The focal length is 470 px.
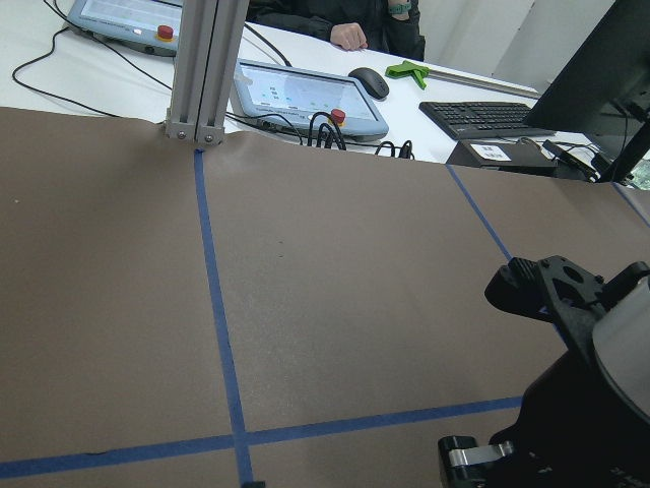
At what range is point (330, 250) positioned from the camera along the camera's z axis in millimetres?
528

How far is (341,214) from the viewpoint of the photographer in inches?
22.85

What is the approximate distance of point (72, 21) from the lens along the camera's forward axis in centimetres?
86.8

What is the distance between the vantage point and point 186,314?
1.344 ft

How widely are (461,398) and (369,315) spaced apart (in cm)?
11.6

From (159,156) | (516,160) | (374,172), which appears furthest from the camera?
(516,160)

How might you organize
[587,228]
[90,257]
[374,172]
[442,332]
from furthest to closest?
[587,228] → [374,172] → [442,332] → [90,257]

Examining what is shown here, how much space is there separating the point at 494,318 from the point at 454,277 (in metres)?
0.066

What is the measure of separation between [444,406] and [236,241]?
10.16 inches

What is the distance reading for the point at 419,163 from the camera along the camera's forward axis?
735 mm

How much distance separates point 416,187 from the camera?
681mm

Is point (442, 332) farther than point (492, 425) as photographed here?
Yes

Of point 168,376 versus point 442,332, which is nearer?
point 168,376

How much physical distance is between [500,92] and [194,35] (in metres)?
1.194

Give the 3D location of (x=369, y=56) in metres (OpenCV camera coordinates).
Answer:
(0.122, -0.523, 1.300)

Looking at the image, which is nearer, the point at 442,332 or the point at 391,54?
the point at 442,332

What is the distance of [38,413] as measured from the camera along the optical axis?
31.8 centimetres

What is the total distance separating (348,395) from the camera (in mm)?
405

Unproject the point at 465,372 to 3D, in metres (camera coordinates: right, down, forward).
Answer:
(0.139, 0.125, 0.466)

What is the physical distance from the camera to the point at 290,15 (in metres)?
1.335

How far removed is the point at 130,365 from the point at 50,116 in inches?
13.19

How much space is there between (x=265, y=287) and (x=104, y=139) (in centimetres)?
26.2

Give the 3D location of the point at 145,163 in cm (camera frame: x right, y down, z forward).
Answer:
(-20.1, -9.3, 52.9)
